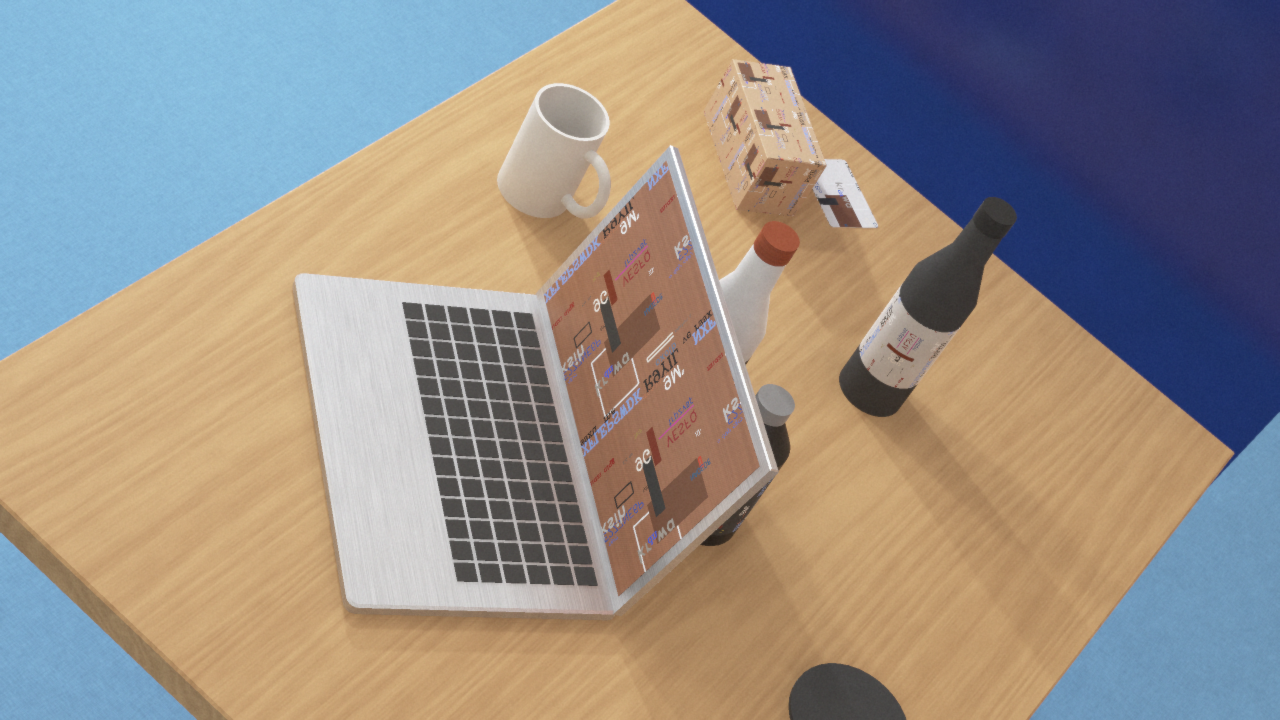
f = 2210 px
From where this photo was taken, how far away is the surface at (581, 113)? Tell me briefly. I'd estimate 1.88 metres.
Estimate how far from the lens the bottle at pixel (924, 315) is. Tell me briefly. Depth: 1.80 metres.
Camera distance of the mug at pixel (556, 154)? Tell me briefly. The mug at pixel (556, 154) sits about 1.83 metres away.
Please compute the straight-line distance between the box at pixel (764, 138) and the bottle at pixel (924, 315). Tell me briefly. Approximately 0.26 metres.
